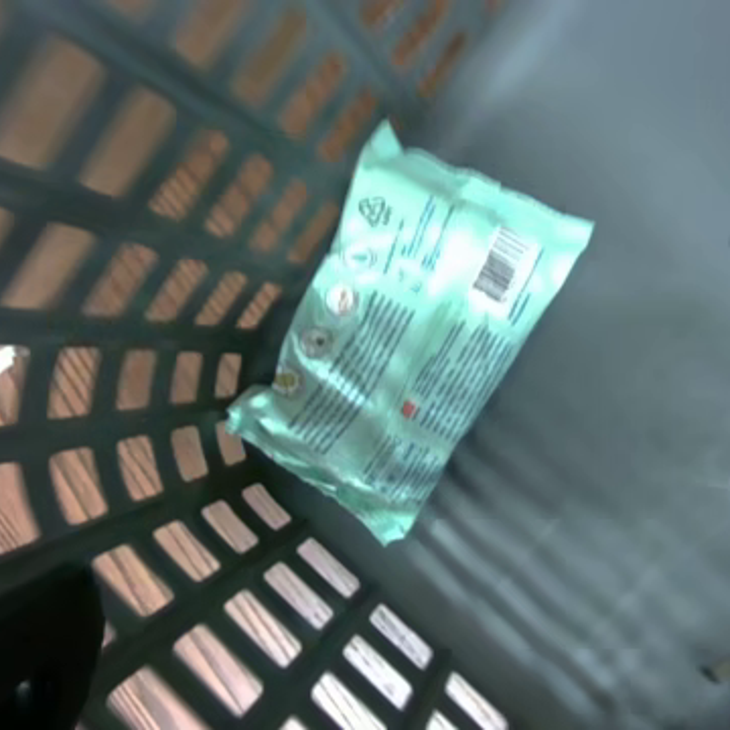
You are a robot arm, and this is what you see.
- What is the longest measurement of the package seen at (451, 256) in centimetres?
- 12.6 cm
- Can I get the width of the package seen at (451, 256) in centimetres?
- 7.5 cm
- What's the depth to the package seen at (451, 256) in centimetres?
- 22.8 cm
